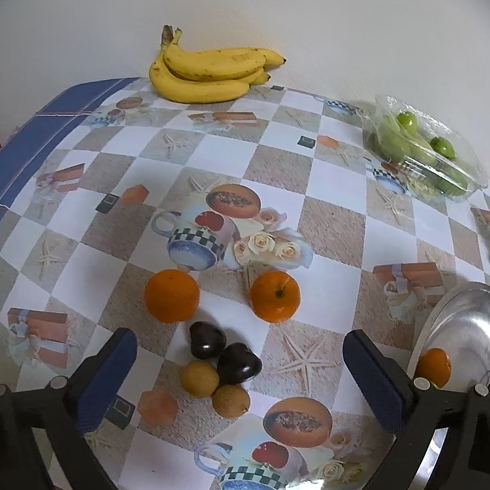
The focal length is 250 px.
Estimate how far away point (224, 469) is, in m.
0.13
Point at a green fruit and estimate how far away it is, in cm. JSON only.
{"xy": [439, 148], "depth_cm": 26.5}
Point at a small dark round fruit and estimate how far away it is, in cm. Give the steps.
Location: (207, 338)
Edges: (190, 340), (225, 340)
Apparent span = 225 - 190 = 35 px
Physical span ~ 2.4 cm
Distance = focal length * physical span / apparent span = 250 * 2.4 / 35 = 17.1 cm
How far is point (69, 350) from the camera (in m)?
0.17
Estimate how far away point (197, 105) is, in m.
0.33
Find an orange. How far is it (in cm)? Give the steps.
Location: (171, 296)
Edges: (143, 296), (199, 296)
Apparent span = 199 - 143 = 56 px
Physical span ~ 3.9 cm
Distance = focal length * physical span / apparent span = 250 * 3.9 / 56 = 17.4 cm
